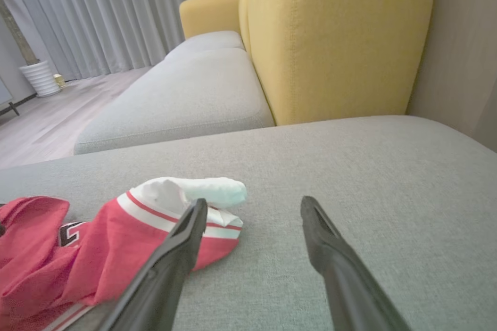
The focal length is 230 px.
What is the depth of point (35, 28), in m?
2.940
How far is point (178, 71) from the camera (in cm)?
96.8
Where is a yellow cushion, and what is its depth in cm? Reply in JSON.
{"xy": [337, 46], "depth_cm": 45.6}
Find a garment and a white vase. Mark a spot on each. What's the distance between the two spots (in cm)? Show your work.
Garment: pixel (29, 281), depth ≈ 16.7 cm
White vase: pixel (37, 72), depth ≈ 265.4 cm
Gap across the image ≈ 277.9 cm
Depth gap = 265.4 − 16.7 = 248.7 cm
Distance = √(gap across the image² + depth gap²) = √(277.9² + 248.7²) = 372.9 cm
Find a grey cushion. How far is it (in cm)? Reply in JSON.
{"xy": [440, 212], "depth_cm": 23.4}
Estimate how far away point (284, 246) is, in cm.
22.1
